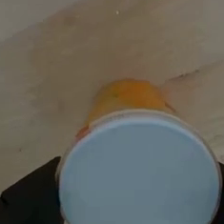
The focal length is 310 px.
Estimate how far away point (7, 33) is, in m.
0.134
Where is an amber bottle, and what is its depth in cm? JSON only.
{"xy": [139, 179], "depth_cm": 7.5}
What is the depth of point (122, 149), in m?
0.073
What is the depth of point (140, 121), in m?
0.070
